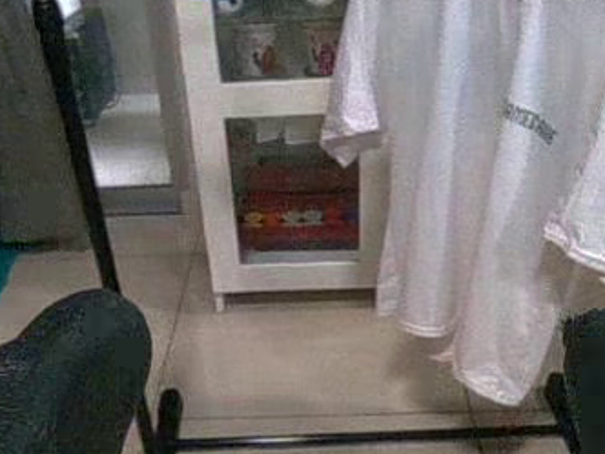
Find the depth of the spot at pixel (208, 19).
115.3 cm
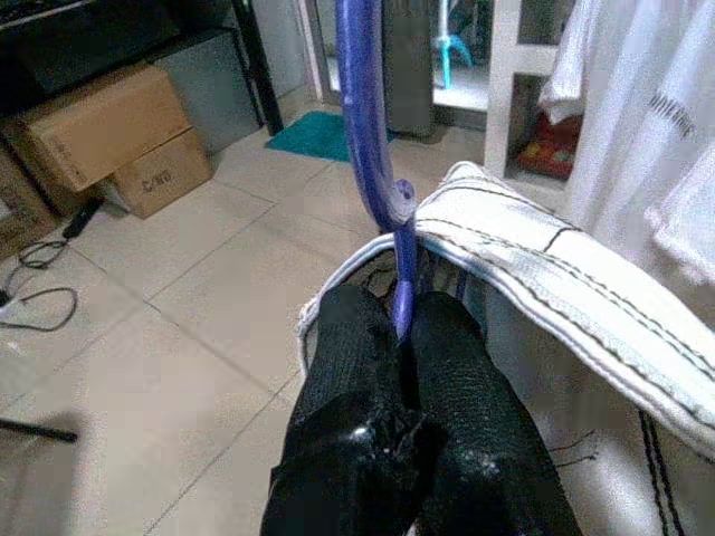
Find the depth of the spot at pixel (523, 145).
123.5 cm
